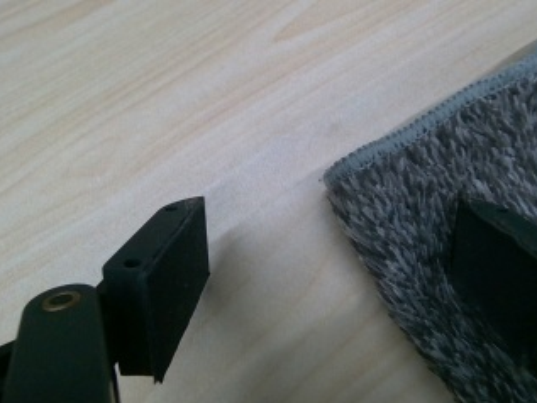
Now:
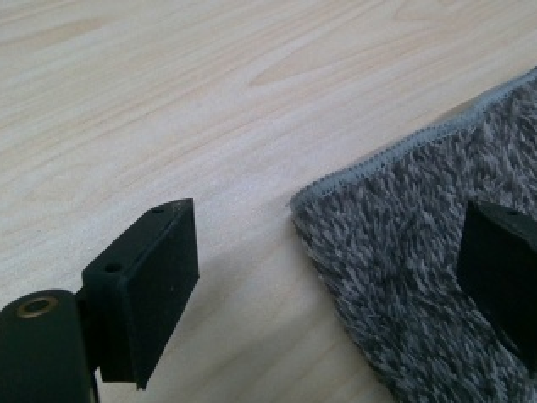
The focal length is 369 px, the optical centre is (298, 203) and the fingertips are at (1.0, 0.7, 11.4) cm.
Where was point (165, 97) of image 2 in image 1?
[187, 62]
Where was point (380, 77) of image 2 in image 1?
[419, 15]
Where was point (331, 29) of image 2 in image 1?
out of view
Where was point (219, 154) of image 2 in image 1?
[246, 117]
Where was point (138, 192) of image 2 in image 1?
[166, 162]
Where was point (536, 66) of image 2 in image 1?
out of view
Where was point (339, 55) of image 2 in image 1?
out of view
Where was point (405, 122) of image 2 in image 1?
[452, 64]
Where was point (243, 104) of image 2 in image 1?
[268, 61]
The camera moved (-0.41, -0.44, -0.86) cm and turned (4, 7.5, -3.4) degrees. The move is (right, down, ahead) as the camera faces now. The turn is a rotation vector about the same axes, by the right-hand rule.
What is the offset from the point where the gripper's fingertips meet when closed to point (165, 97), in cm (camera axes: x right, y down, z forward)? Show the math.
In image 1: (187, 62)
Lens distortion: small
Corrected for the turn = (187, 62) rotated by (-4, -7.5, 3.4) degrees = (144, 77)
Disparity in x = 144 − 165 = -21 px
Pixels from centre = 144 − 298 = -154 px
Depth = (focal length × move right − pixels from centre × move ahead) ÷ disparity = (369 × (-0.41) − (-154) × (-0.86)) ÷ (-21) = (-151.29 − 132.44) ÷ (-21) = -283.73 ÷ (-21) = 13.5 cm
Right of the camera = (x − centre x) × depth ÷ focal length = (165 − 298) × 13.5 ÷ 369 = -4.9 cm
Down from the camera = (y − centre y) × depth ÷ focal length = (97 − 203) × 13.5 ÷ 369 = -3.9 cm
From the fingertips = (right, down, depth) − fingertips = (-4.9, -3.9, 13.5) − (1.0, 0.7, 11.4) = (-5.9, -4.6, 2.1) cm
Is that point where the fingertips would close? no
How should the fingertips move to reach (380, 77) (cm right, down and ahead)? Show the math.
In image 1: (419, 15)
Lens distortion: small
Corrected for the turn = (419, 15) rotated by (-4, -7.5, 3.4) degrees = (374, 58)
Disparity in y = 58 − 77 = -19 px
Pixels from centre = 58 − 203 = -145 px
Depth = (focal length × move down − pixels from centre × move ahead) ÷ disparity = (369 × (-0.44) − (-145) × (-0.86)) ÷ (-19) = (-162.36 − 124.7) ÷ (-19) = -287.06 ÷ (-19) = 15.1 cm
Right of the camera = (x − centre x) × depth ÷ focal length = (380 − 298) × 15.1 ÷ 369 = 3.4 cm
Down from the camera = (y − centre y) × depth ÷ focal length = (77 − 203) × 15.1 ÷ 369 = -5.2 cm
From the fingertips = (right, down, depth) − fingertips = (3.4, -5.2, 15.1) − (1.0, 0.7, 11.4) = (2.4, -5.9, 3.7) cm
Is that point where the fingertips would close? no
